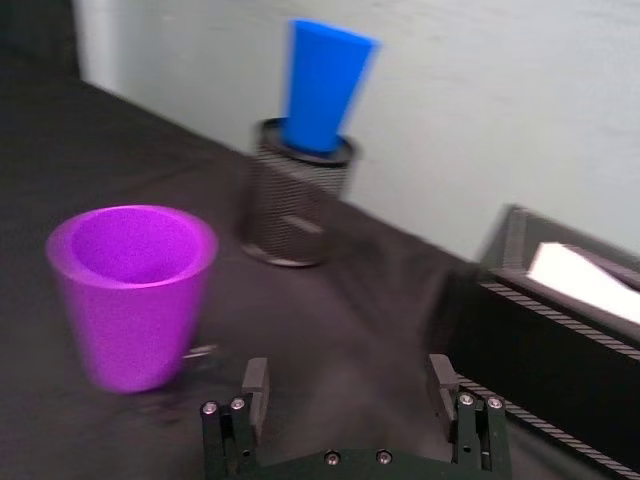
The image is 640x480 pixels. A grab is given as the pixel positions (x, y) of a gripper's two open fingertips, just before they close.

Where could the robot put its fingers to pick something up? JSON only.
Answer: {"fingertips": [[35, 293], [223, 285]]}

